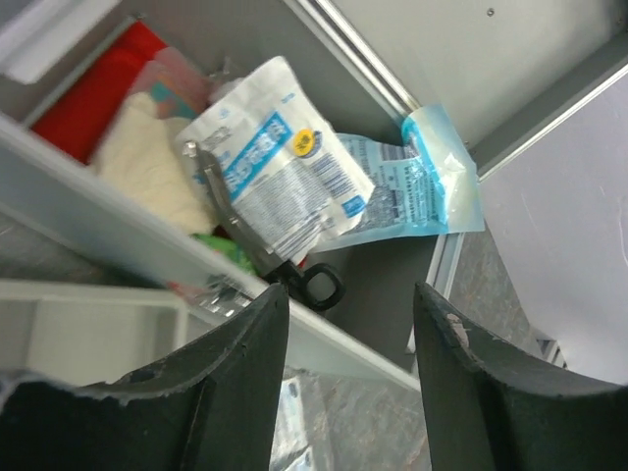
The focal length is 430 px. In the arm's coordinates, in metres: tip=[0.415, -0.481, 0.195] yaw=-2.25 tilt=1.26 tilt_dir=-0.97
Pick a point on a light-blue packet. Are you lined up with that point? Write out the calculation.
Light-blue packet: pixel (425, 201)
Spot straight below the gripper: (200, 314)
Gap right in the image ≈ 0.119 m
Gap up in the image ≈ 0.077 m
Image right, in the arm's axes = (cos(yaw), sin(yaw)) = (cos(-2.25), sin(-2.25)) = (-0.628, -0.778)
Image up, in the arm's axes = (-sin(yaw), cos(yaw)) = (0.778, -0.628)
Move = gap right × image right + gap up × image up = 0.119 × (-0.628, -0.778) + 0.077 × (0.778, -0.628) = (-0.015, -0.141) m
Goal = tip + move = (0.415, -0.481) + (-0.015, -0.141) = (0.400, -0.622) m
Length of the move = √((-0.015)² + (-0.141)²) = 0.142 m
Lined up (within 0.02 m)? 0.142 ≥ 0.02, so no
